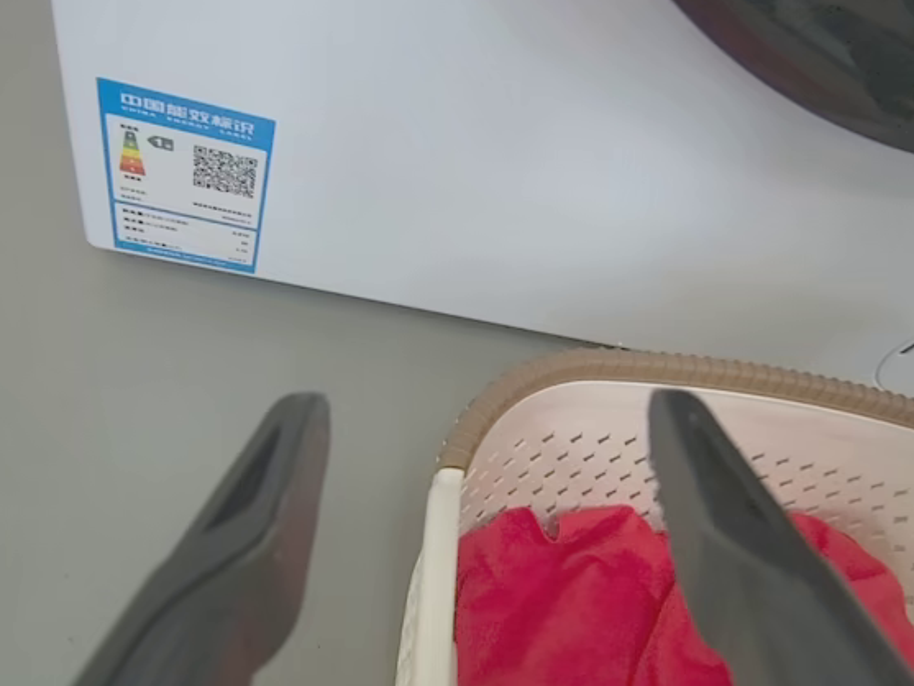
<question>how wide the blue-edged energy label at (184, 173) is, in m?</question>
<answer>Something like 0.074 meters.</answer>
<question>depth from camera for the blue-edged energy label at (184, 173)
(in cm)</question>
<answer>37.8 centimeters from the camera.</answer>
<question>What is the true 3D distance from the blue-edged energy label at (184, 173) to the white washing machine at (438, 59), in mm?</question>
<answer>approx 137 millimeters</answer>
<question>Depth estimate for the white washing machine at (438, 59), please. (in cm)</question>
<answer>I'd estimate 32.9 centimeters.</answer>
